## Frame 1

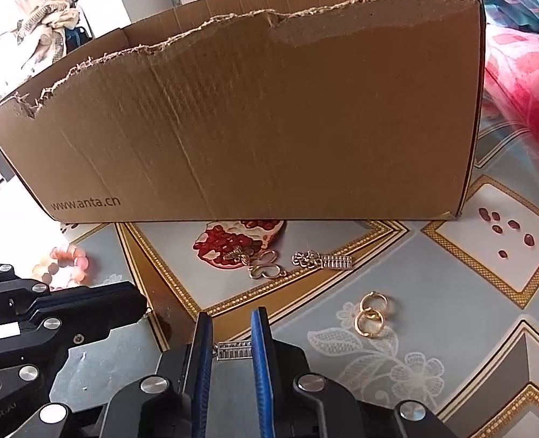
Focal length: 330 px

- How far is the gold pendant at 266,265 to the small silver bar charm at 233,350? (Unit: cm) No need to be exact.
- 5 cm
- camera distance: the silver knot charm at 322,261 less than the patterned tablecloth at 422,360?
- No
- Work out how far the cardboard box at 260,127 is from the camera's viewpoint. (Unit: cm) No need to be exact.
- 15 cm
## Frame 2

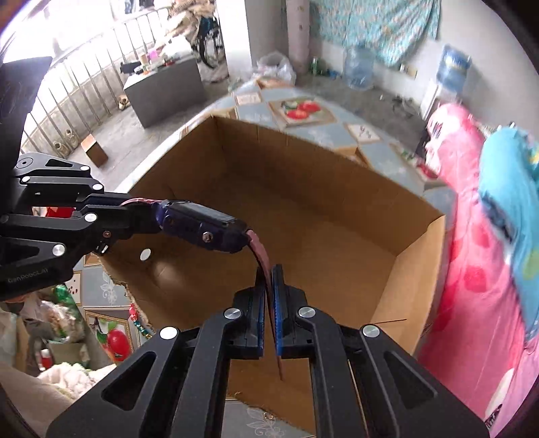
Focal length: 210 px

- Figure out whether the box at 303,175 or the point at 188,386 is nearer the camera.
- The point at 188,386
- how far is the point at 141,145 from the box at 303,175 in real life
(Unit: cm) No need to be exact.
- 143 cm
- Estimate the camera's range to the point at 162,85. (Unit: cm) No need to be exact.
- 109 cm
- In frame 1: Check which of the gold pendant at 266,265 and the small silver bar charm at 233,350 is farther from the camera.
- The gold pendant
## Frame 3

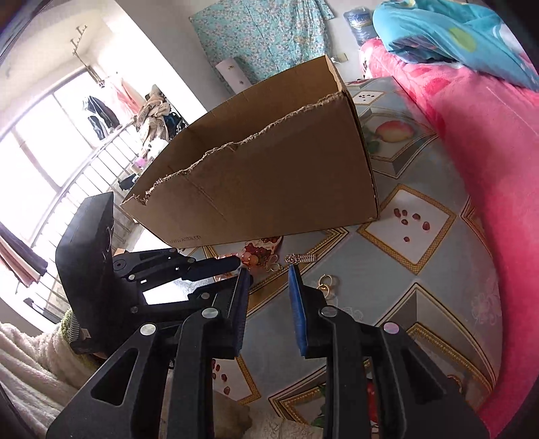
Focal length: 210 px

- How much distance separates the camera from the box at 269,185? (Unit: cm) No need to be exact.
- 16 cm
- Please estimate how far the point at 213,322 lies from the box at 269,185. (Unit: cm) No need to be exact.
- 11 cm
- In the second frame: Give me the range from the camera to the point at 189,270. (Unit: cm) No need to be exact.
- 27 cm
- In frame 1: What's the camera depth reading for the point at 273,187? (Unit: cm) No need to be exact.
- 17 cm
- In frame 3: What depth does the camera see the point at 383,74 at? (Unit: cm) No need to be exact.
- 38 cm
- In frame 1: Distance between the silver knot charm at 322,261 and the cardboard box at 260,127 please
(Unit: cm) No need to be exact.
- 7 cm
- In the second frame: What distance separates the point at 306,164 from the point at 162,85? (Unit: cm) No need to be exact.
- 147 cm
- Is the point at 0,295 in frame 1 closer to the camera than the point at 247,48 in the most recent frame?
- Yes
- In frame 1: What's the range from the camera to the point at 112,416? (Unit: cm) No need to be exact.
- 6 cm
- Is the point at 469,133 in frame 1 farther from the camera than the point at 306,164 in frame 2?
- No
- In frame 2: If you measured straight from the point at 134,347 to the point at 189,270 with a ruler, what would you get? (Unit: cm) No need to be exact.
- 15 cm
